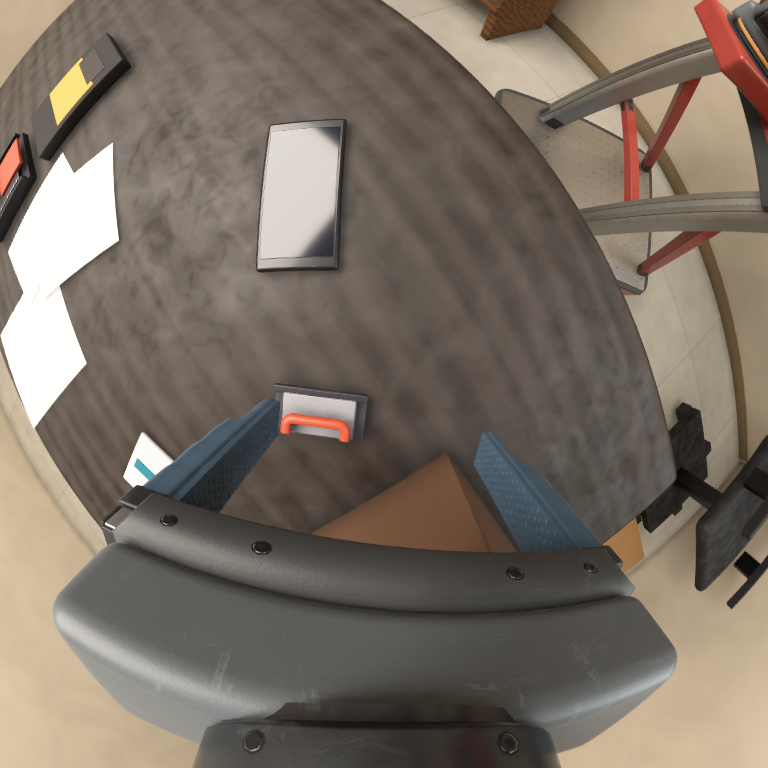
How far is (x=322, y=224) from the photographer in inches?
10.74

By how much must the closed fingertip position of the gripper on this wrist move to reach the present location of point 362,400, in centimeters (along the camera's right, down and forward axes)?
(-1.7, -1.7, 9.9)

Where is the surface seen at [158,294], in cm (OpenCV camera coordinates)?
(-24.1, -9.6, 29.1)

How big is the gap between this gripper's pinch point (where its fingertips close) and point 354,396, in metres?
0.103

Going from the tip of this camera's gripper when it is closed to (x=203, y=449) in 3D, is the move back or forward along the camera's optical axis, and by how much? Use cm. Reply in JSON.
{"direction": "back", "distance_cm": 8.7}

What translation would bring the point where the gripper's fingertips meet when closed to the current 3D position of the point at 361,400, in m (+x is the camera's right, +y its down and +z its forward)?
(-0.018, -0.017, 0.099)

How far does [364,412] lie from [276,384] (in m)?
0.087

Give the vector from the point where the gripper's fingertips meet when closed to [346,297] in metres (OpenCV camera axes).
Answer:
(-0.032, -0.111, 0.091)

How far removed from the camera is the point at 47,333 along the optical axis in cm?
29.3

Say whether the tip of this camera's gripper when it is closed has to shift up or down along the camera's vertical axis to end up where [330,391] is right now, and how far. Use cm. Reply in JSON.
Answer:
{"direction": "up", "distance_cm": 2.5}

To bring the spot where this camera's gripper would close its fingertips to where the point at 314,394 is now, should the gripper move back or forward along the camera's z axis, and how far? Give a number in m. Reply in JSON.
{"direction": "forward", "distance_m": 0.097}

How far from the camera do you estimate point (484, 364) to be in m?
0.312

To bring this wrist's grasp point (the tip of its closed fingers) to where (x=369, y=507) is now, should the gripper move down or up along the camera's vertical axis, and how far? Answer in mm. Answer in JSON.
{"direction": "down", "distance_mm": 95}

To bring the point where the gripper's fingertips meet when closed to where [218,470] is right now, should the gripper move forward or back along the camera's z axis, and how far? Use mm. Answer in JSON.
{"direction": "back", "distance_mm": 91}

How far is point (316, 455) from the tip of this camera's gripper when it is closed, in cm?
14.8

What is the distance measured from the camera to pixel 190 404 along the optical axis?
1.044 feet

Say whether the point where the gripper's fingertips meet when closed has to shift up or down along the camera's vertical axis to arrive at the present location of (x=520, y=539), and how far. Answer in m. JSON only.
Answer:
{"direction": "down", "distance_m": 0.037}

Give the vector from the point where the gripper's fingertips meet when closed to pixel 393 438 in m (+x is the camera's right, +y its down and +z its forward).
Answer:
(0.012, 0.022, 0.121)
